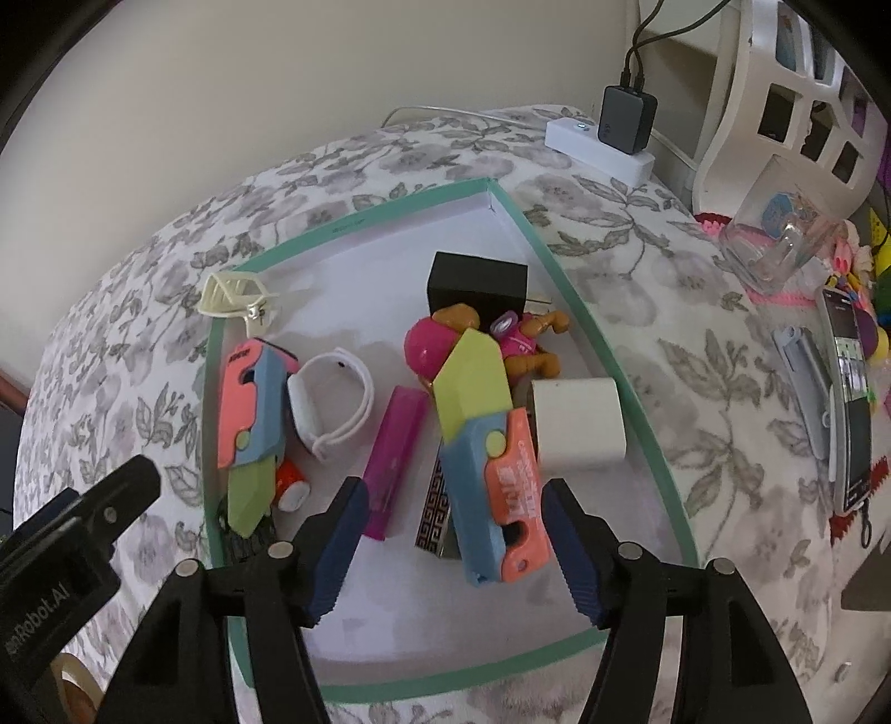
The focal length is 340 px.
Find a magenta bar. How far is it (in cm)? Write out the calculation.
Pixel: (396, 440)
Edges: (370, 455), (407, 467)
Span in the image = sqrt((407 - 370)**2 + (467 - 455)**2) = 39 px
Real span ~ 2.0 cm
Depth = focal length * real span / span in the image = 340 * 2.0 / 39 = 17.4 cm
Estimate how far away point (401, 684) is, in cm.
11.5
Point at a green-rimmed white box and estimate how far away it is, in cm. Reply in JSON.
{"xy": [390, 209], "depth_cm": 23.4}
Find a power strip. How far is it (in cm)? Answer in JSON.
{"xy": [602, 145], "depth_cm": 24.9}
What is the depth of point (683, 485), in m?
0.153
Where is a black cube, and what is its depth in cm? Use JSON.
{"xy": [476, 284], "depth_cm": 16.8}
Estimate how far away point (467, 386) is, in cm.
13.9
